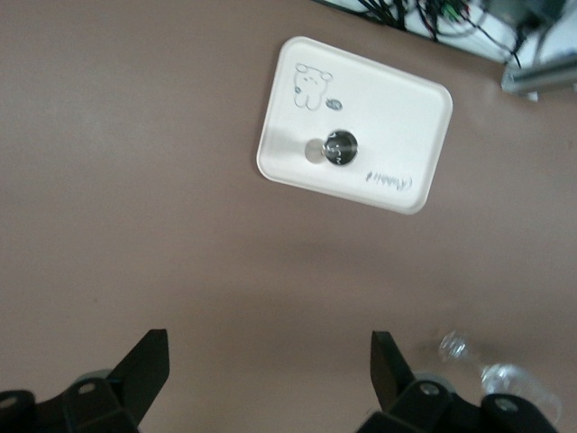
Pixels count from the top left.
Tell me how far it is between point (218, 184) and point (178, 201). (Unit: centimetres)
6.6 centimeters
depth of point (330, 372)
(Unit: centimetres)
64.6 centimeters
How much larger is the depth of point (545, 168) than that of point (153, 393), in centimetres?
53.6 centimeters
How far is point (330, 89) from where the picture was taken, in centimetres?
55.3 centimeters
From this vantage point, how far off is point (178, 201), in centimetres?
53.4 centimeters
